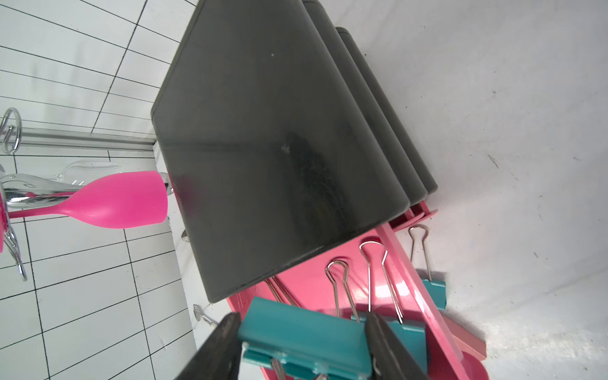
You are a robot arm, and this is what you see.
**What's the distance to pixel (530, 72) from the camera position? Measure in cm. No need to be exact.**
20

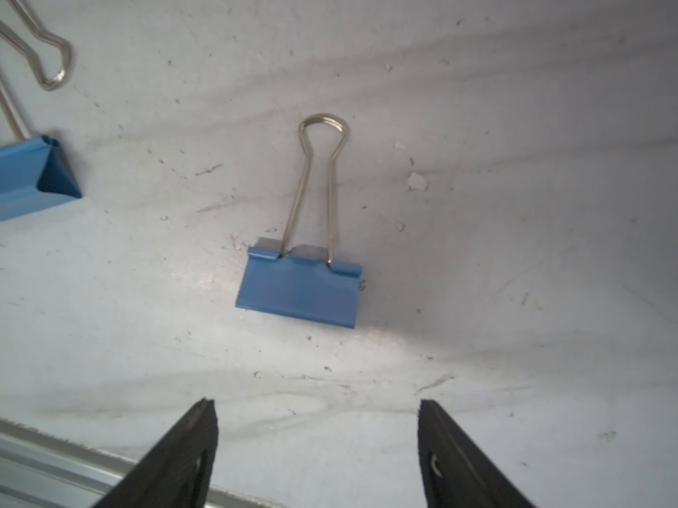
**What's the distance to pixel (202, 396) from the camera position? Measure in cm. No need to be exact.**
15

